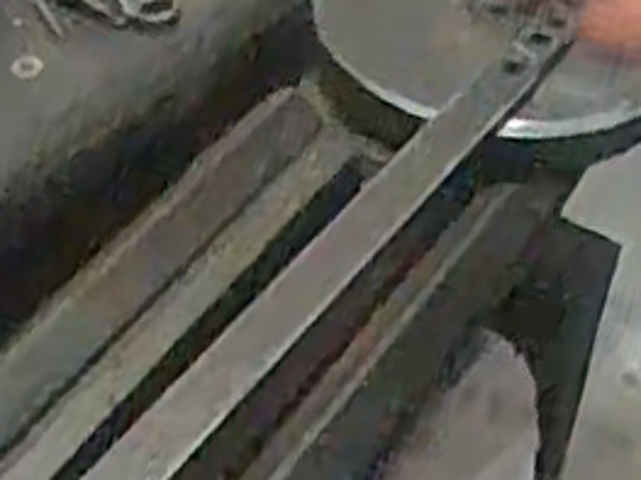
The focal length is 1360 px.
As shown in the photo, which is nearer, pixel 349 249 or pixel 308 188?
pixel 349 249

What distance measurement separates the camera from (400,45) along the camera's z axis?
0.710 m

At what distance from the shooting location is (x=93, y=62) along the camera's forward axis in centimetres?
74.1

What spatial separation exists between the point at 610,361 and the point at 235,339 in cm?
120.6

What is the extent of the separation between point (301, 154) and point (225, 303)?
10.2 centimetres

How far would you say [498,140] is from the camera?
62.9 cm

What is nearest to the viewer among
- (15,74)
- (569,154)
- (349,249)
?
(349,249)

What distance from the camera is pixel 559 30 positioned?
683 mm

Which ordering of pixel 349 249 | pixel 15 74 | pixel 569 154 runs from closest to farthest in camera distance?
pixel 349 249, pixel 569 154, pixel 15 74

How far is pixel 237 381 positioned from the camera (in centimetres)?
52.3

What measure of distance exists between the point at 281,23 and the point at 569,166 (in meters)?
0.178

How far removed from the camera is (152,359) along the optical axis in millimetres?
578

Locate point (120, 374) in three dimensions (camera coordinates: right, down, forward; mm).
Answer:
(-84, 56, 571)

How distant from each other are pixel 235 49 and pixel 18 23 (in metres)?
0.122

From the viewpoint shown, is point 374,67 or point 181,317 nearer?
point 181,317

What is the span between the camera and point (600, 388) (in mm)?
1654

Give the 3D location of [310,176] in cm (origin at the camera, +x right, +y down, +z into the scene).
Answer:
(-0.5, -3.1, 66.1)

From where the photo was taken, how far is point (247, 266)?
613mm

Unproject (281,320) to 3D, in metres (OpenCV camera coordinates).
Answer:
(-0.016, 0.032, 0.541)

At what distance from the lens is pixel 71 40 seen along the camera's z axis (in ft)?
2.449

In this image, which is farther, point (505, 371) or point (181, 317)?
point (505, 371)

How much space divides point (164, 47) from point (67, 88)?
6.1 centimetres

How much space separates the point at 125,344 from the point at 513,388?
23.8 centimetres
